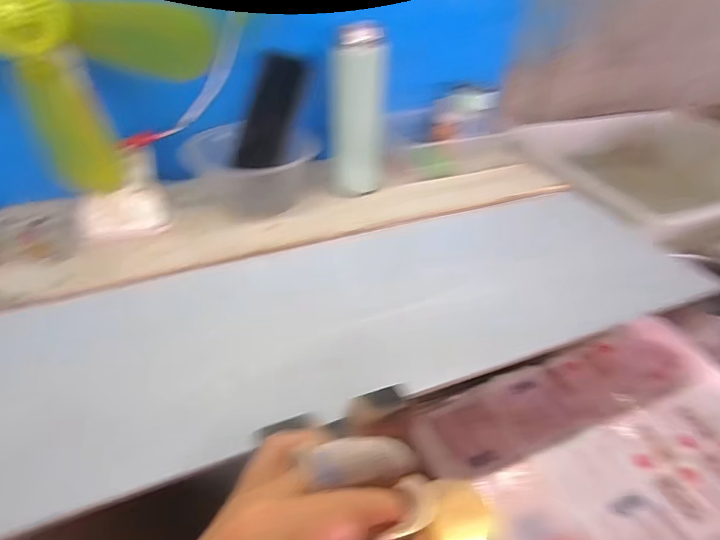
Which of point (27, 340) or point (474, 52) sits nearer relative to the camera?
point (27, 340)

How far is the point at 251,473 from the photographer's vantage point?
0.681 feet

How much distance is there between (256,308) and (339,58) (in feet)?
1.117

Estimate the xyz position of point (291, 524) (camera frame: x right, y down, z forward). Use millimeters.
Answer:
(-27, 101, 168)

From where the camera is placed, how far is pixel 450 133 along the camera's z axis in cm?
69.5

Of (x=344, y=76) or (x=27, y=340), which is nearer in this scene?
(x=27, y=340)

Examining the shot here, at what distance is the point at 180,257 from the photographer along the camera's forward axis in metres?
0.499

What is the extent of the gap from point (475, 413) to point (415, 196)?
0.339m

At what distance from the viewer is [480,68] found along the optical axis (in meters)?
0.755

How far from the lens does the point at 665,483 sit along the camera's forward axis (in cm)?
42.8

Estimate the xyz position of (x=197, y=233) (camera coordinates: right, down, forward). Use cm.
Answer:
(-20.2, -4.6, 52.6)

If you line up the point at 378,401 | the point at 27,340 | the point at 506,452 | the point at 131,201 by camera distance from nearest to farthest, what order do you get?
the point at 378,401
the point at 27,340
the point at 506,452
the point at 131,201

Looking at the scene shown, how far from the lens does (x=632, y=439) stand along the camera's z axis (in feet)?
1.507

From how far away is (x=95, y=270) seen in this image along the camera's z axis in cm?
47.1

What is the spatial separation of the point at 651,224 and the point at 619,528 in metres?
0.403

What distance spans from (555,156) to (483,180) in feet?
0.448

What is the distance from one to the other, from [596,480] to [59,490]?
51.4 cm

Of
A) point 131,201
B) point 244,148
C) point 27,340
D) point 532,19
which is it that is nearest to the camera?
point 27,340

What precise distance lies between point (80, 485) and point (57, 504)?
0.021 m

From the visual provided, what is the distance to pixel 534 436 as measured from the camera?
0.464m

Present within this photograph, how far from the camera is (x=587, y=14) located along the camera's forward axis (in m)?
0.712

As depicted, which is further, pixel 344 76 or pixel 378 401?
pixel 344 76

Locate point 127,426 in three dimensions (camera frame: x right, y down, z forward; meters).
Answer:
(-0.247, 0.166, 0.449)
